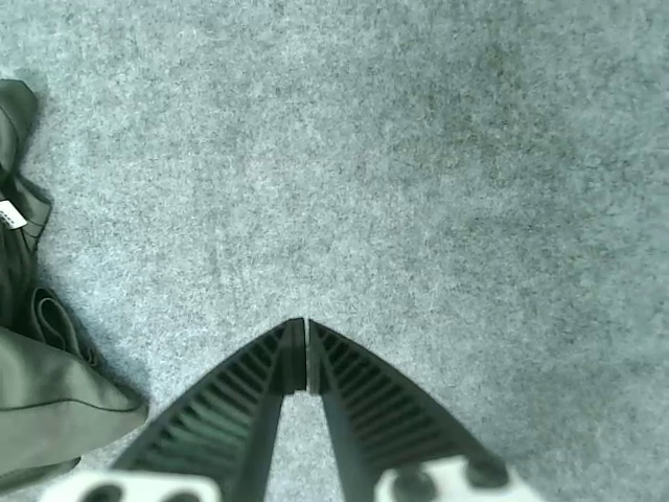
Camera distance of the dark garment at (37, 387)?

22.4 cm

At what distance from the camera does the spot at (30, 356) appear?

22.3 cm

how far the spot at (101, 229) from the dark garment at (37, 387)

8.2 cm

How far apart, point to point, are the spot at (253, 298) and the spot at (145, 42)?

13.7 cm

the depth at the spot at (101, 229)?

24.8 cm

